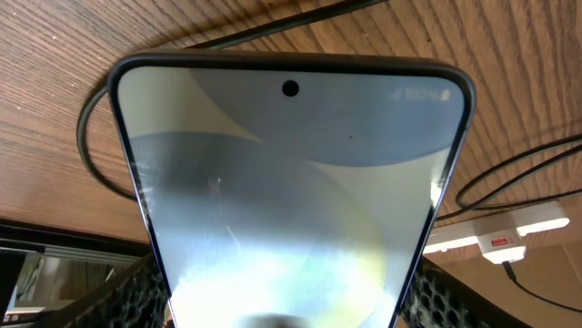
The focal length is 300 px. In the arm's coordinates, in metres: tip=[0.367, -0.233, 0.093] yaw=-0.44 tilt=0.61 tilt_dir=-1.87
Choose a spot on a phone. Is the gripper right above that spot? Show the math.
Phone: at (292, 148)
Where the gripper would land: (288, 269)
Error right in the image ≈ 0.003 m
Error up in the image ≈ 0.045 m
Image right, in the arm's axes = (cos(yaw), sin(yaw)) = (cos(-0.44), sin(-0.44)) = (0.905, -0.426)
Image up, in the arm's axes = (-sin(yaw), cos(yaw)) = (0.426, 0.905)
Move = error right · image right + error up · image up = 0.003 · (0.905, -0.426) + 0.045 · (0.426, 0.905) = (0.022, 0.039) m
Target = tip + move = (0.367, -0.233) + (0.022, 0.039) = (0.389, -0.194) m
Length of the move = √(0.022² + 0.039²) = 0.045 m
Lined up (within 0.02 m)? 0.045 ≥ 0.02, so no
